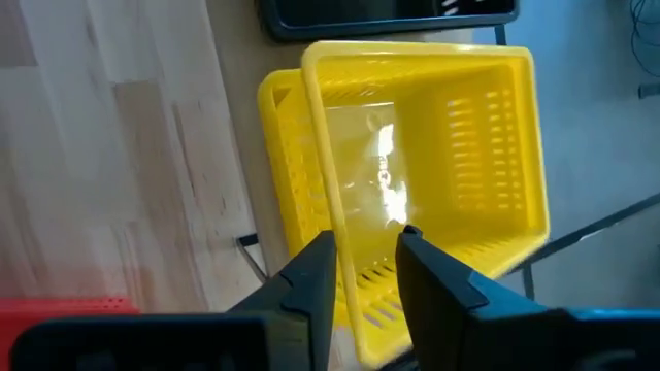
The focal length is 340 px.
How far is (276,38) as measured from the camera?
14.5cm

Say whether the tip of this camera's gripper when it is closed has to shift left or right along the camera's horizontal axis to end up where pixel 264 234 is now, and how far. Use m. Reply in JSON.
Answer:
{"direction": "left", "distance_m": 0.054}

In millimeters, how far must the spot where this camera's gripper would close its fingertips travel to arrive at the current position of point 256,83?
131

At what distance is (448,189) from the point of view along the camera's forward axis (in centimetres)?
25.0

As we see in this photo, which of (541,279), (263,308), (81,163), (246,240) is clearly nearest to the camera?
(263,308)

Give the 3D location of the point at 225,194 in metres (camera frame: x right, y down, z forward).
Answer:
(-0.112, 0.008, 0.338)

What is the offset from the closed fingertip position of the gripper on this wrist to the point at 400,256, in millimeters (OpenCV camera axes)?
(8, 2, -11)

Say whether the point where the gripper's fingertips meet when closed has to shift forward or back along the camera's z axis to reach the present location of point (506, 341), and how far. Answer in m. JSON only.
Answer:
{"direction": "back", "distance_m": 0.060}

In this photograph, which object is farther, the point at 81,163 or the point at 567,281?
the point at 567,281

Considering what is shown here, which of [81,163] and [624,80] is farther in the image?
[624,80]

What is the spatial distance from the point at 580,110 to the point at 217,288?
2237 mm

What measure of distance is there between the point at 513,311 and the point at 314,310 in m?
0.035

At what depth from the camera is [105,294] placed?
297 millimetres

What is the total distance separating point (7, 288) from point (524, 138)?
406mm

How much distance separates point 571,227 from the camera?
1.943 meters

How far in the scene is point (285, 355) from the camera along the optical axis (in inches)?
1.55

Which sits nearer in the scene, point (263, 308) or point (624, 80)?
point (263, 308)

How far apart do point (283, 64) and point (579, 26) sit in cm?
230.1

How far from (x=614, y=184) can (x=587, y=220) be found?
34.3 cm

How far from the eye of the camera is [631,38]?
2.081 m

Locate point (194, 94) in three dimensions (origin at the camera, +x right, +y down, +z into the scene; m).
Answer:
(-0.136, -0.089, 0.319)

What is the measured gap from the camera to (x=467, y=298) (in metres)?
0.064

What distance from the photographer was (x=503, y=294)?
0.215ft

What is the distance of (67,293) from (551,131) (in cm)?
209.0

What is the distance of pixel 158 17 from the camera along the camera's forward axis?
30.1cm

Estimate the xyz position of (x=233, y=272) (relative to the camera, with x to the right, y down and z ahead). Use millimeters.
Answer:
(-107, 89, 347)

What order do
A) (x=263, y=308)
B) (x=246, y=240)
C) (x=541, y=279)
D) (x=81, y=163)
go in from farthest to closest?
(x=541, y=279), (x=246, y=240), (x=81, y=163), (x=263, y=308)
